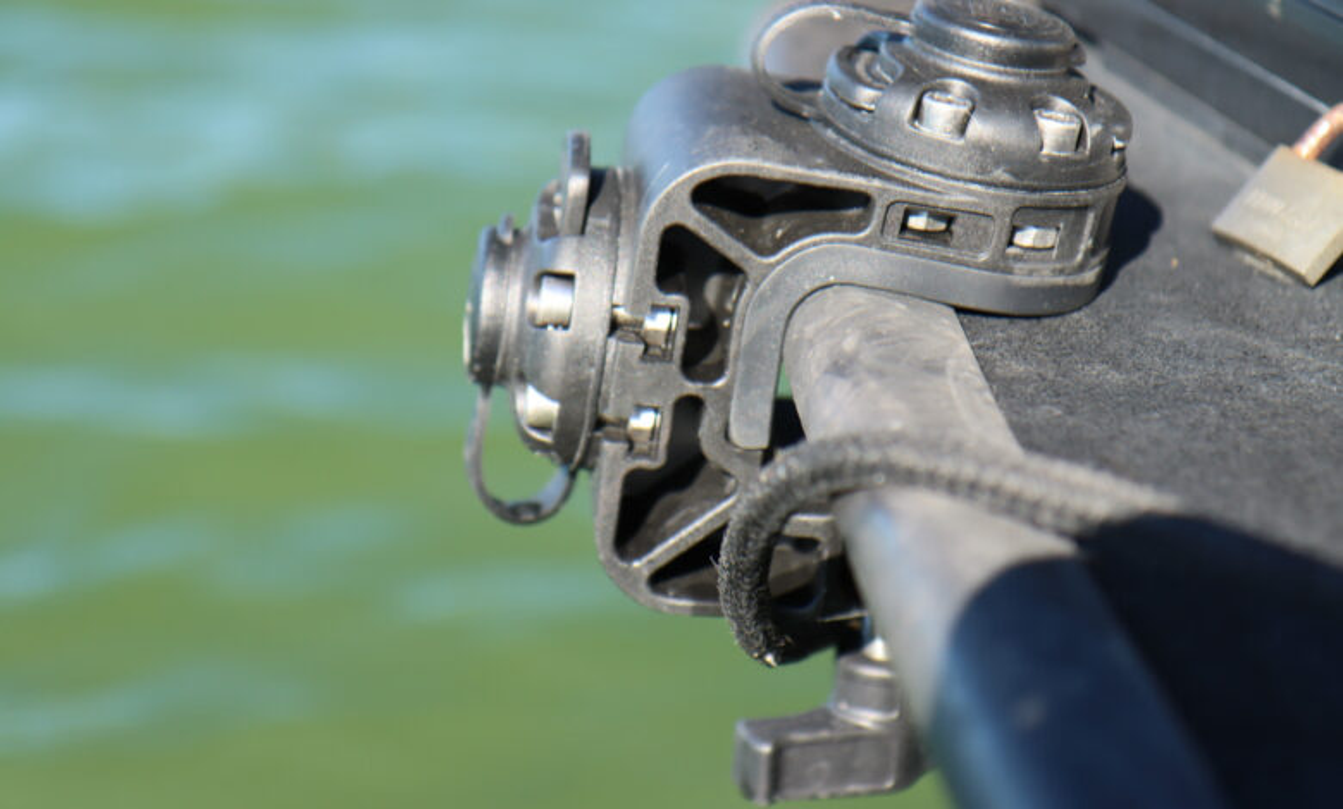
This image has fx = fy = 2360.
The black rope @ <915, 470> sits 0.44m from the camera.
